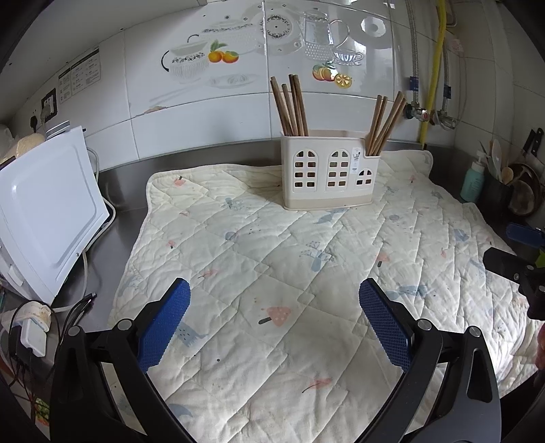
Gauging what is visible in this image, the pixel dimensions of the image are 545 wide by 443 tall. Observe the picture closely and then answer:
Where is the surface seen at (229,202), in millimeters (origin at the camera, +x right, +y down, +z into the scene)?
(-96, -39, 437)

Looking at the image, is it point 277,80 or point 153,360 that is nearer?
point 153,360

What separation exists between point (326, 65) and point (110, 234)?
0.634 metres

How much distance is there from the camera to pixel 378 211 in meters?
0.386

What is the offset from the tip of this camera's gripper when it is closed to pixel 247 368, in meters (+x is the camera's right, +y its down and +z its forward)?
(-0.026, 0.108, 0.035)

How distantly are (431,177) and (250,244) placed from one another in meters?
0.616

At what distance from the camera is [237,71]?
1.180 ft

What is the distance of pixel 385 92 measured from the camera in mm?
413

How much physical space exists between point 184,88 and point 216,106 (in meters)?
0.087

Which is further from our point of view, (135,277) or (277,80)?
(277,80)

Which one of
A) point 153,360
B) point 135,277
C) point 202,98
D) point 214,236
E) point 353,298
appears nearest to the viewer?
point 153,360

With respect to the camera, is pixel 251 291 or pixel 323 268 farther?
pixel 323 268

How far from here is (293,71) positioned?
0.375 meters

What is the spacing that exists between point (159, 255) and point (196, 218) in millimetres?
112

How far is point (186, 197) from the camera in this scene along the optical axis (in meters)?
0.446

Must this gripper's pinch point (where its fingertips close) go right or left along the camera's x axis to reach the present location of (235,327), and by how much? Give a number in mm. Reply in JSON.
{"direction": "left", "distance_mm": 42}

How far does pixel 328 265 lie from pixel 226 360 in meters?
0.180

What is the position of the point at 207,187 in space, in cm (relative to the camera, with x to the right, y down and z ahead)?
(-15.0, -7.4, 45.2)

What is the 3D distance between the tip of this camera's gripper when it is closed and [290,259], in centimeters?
16.5

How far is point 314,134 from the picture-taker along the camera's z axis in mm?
379

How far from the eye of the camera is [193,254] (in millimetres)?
306

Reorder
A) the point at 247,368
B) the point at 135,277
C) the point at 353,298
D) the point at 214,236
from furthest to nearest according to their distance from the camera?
the point at 214,236 → the point at 135,277 → the point at 353,298 → the point at 247,368

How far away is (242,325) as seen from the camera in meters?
0.207

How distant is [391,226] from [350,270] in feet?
0.478

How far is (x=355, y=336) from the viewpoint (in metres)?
0.188

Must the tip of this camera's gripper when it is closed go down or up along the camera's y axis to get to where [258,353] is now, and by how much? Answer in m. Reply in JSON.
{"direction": "down", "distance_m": 0.098}

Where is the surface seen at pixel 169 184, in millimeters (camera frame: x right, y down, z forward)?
(-239, -82, 432)
